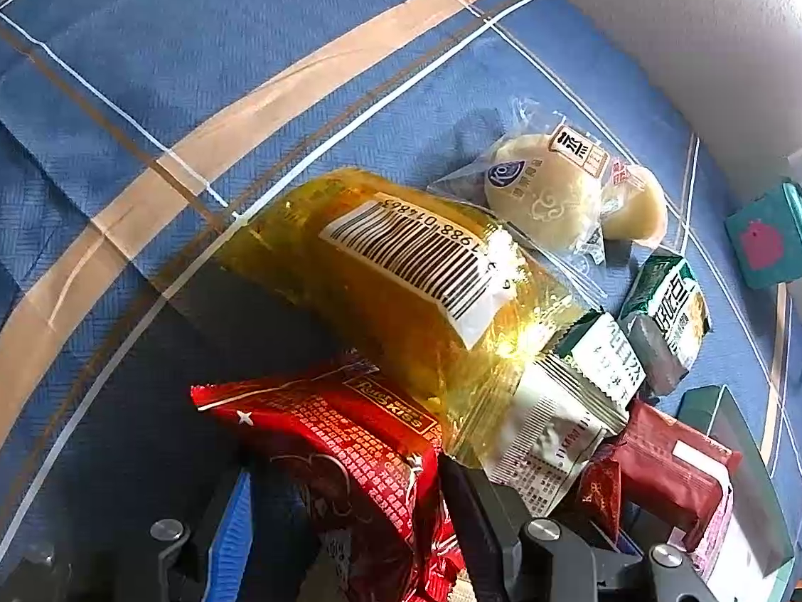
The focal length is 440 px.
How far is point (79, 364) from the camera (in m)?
0.13
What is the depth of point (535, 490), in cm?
14.1
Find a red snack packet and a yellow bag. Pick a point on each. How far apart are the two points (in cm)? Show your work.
Red snack packet: pixel (357, 445), depth ~ 10.2 cm
Yellow bag: pixel (413, 275), depth ~ 10.6 cm
Gap across the image ~ 4.3 cm
Depth gap = 10.6 - 10.2 = 0.4 cm
Distance = sqrt(gap across the image**2 + depth gap**2) = sqrt(4.3**2 + 0.4**2) = 4.3 cm
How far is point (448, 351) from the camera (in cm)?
10.2
